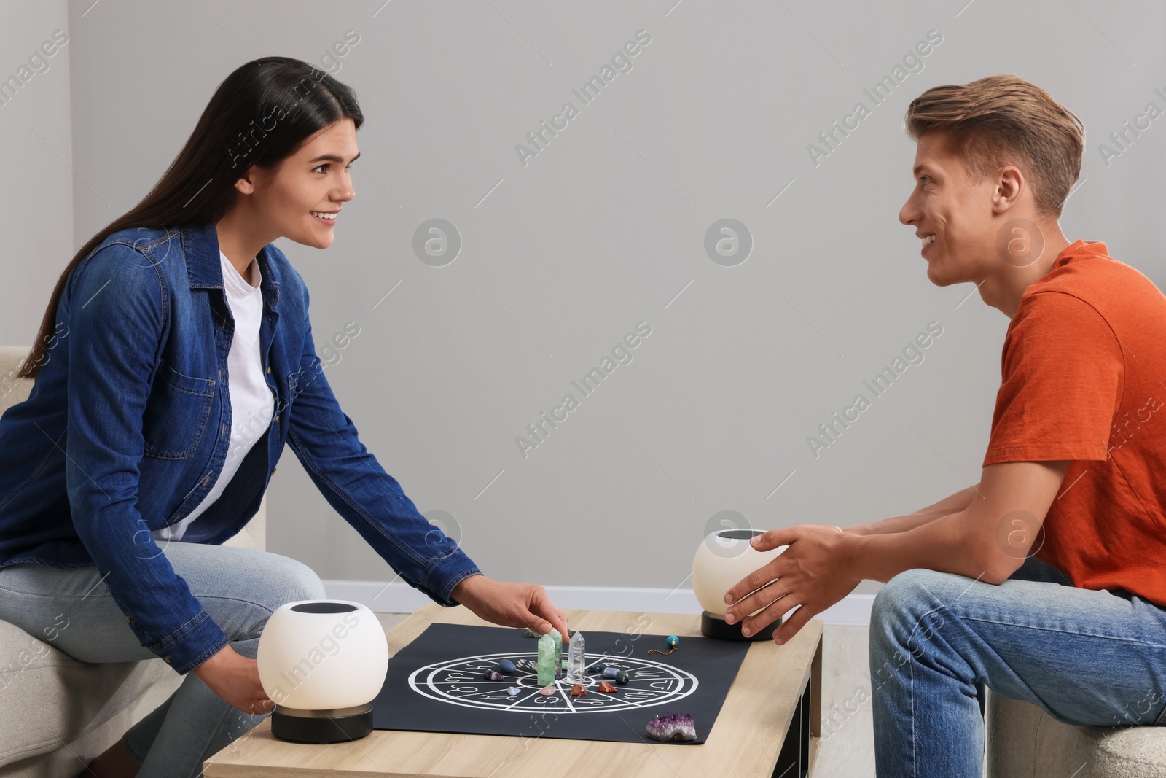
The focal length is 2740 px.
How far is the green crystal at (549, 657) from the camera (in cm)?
360.7
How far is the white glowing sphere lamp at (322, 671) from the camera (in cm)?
339.1
